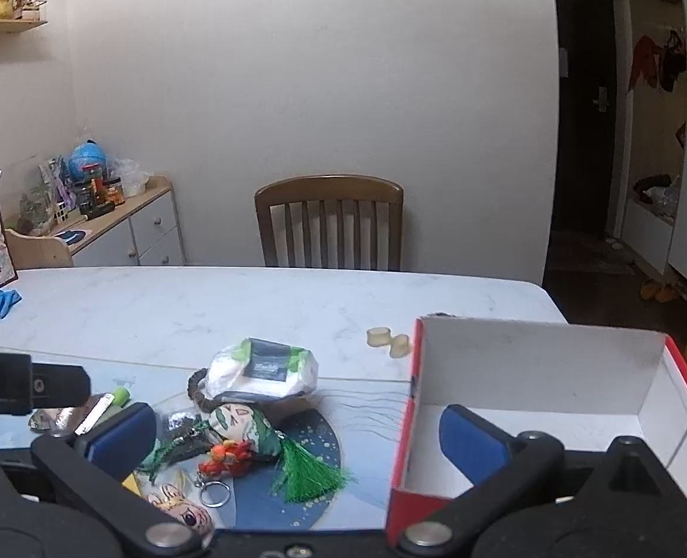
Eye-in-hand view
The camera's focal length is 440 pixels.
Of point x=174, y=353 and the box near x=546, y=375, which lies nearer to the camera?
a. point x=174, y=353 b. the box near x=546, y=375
b.
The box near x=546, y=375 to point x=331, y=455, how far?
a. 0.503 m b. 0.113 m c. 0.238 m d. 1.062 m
c.
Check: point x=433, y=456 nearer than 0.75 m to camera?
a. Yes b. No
a.
